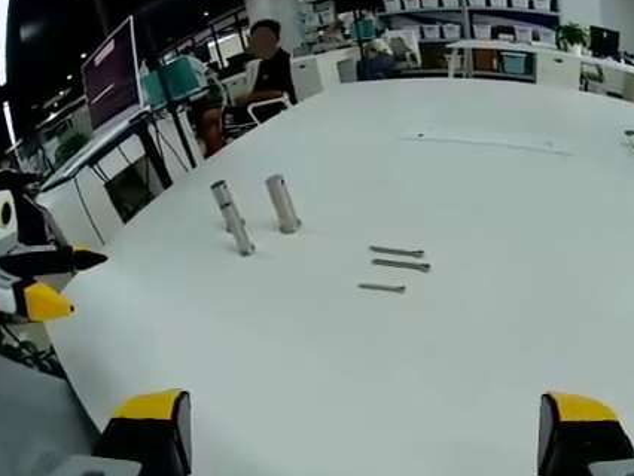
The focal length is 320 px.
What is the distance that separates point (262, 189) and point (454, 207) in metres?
0.280

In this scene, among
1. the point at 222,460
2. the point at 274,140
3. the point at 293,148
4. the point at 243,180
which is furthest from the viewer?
the point at 274,140

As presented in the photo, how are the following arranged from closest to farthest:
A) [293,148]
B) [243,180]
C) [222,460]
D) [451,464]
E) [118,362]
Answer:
[451,464] < [222,460] < [118,362] < [243,180] < [293,148]

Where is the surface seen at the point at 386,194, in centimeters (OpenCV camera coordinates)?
(8.3, -5.4, 37.1)

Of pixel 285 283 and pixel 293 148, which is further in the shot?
pixel 293 148

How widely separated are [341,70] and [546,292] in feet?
13.222

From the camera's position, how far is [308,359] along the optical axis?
21.6cm

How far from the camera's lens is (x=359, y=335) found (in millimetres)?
222

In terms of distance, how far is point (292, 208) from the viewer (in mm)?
344

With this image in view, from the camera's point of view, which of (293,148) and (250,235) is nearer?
(250,235)

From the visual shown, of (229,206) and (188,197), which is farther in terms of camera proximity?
(188,197)

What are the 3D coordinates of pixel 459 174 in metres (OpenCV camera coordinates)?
(0.180, -0.084, 0.370)

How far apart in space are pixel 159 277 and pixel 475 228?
36.4 cm

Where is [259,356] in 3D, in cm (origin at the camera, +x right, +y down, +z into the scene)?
(-4.6, 9.1, 22.9)

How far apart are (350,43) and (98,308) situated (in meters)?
4.588

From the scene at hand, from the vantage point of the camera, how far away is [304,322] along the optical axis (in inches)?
9.69

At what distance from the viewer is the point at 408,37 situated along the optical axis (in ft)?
13.490

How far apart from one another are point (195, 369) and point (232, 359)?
1.44 inches

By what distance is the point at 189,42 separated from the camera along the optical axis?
15.300 feet

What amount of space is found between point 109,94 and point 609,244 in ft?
3.298

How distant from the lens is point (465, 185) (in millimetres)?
346

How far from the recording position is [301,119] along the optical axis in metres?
0.766

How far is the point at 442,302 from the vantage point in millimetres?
223
